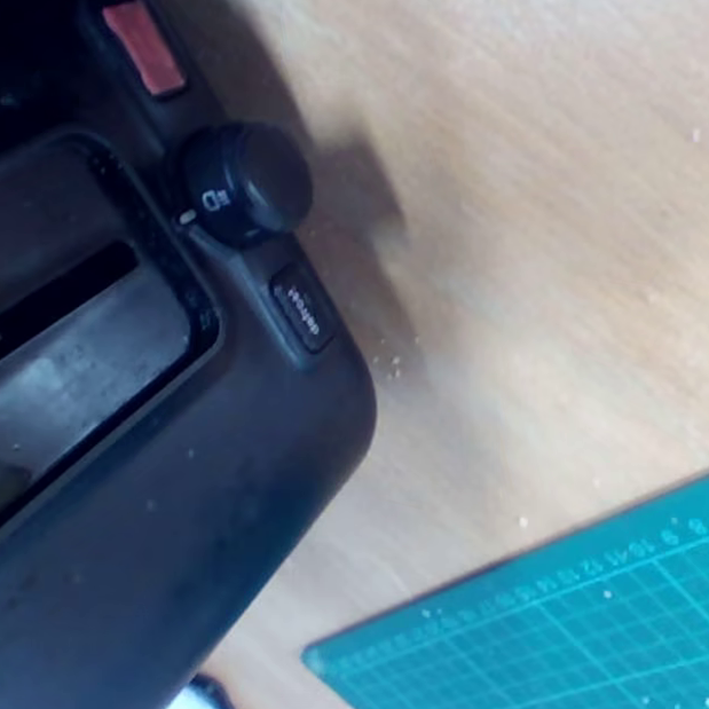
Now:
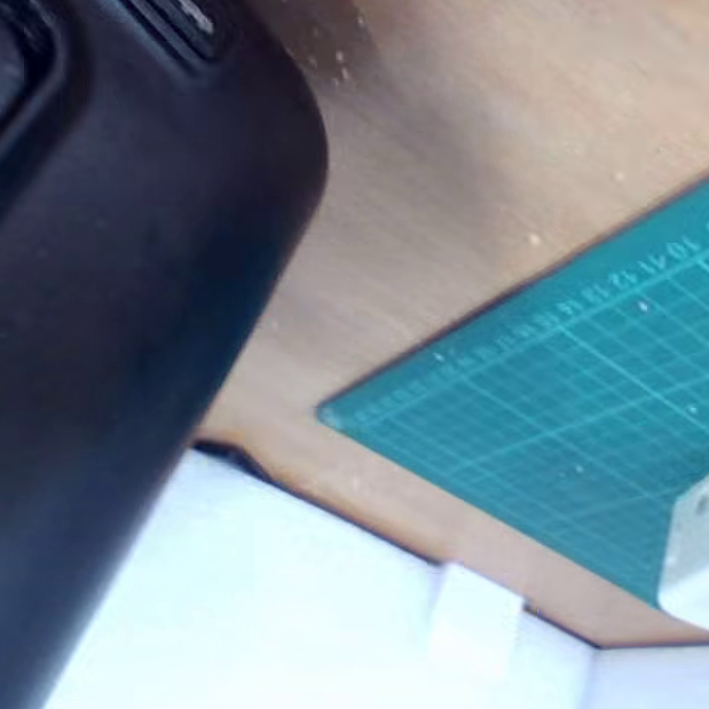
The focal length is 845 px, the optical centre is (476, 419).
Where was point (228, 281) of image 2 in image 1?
[286, 505]
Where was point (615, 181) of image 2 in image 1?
[592, 486]
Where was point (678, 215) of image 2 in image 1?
[639, 520]
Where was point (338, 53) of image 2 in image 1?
[396, 358]
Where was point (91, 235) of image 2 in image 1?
[206, 454]
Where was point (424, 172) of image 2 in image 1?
[444, 455]
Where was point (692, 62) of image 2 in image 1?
[653, 410]
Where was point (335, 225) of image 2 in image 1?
[363, 485]
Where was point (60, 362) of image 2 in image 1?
[162, 538]
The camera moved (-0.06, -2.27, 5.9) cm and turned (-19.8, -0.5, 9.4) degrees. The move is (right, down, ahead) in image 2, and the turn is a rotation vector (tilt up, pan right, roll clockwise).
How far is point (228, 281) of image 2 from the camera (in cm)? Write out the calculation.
In image 1: (286, 505)
Lens distortion: small
With the camera's turn undone = (286, 505) rotated by (19.8, 0.5, -9.4) degrees = (283, 240)
Shift in x = 283 - 228 = 55 px
Pixels from centre = 283 - 476 = -193 px
Depth = (focal length * move right - pixels from centre * move ahead) / shift = (845 * (-0.06) - (-193) * 5.9) / 55 = (-50.7 - (-1138.7)) / 55 = 1088 / 55 = 19.8 cm
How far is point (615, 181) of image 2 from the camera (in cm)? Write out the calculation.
In image 1: (592, 486)
Lens distortion: small
With the camera's turn undone = (592, 486) rotated by (19.8, 0.5, -9.4) degrees = (589, 168)
Shift in x = 589 - 615 = -26 px
Pixels from centre = 589 - 476 = 113 px
Depth = (focal length * move right - pixels from centre * move ahead) / shift = (845 * (-0.06) - 113 * 5.9) / (-26) = (-50.7 - 666.7) / (-26) = -717.4 / (-26) = 27.6 cm
